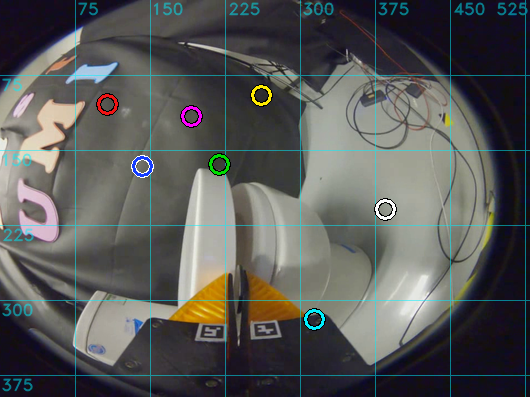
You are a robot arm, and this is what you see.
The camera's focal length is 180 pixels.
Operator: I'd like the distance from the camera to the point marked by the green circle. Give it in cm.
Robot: About 65.8 cm
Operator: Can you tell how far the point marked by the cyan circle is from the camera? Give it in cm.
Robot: About 6.7 cm
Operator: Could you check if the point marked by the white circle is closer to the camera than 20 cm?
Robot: Nope
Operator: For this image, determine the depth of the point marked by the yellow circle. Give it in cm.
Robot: About 75.6 cm
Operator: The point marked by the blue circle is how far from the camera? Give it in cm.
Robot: About 54.2 cm
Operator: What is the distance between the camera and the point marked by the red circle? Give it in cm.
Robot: About 42.9 cm
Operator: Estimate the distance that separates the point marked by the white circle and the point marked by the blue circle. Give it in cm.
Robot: About 82.4 cm
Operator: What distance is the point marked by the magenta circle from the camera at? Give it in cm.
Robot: About 58.7 cm
